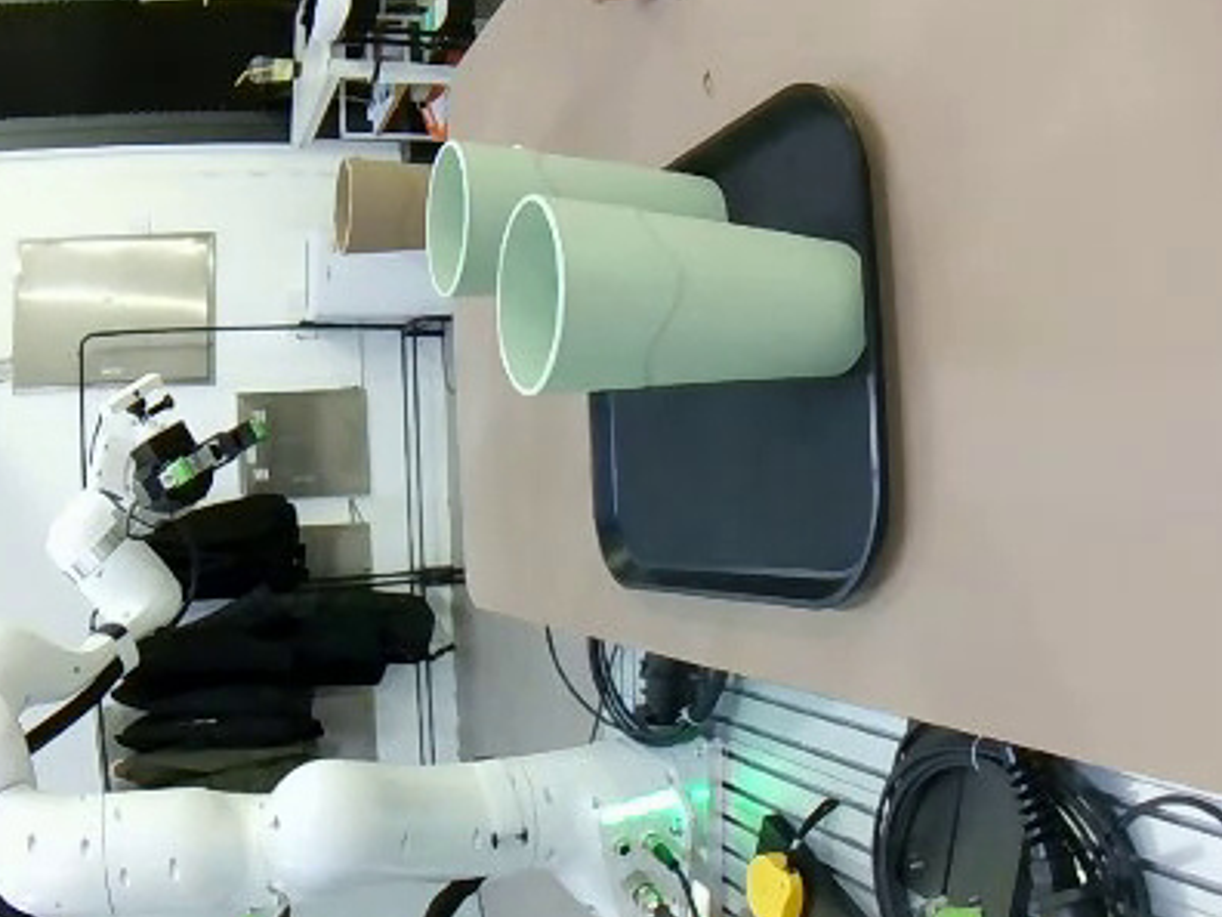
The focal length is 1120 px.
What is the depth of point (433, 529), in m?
4.36
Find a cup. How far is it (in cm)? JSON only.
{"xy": [618, 297], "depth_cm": 44.0}
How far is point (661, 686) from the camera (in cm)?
101.4
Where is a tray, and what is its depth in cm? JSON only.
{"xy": [735, 486], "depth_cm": 63.4}
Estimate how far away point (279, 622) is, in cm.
386.5
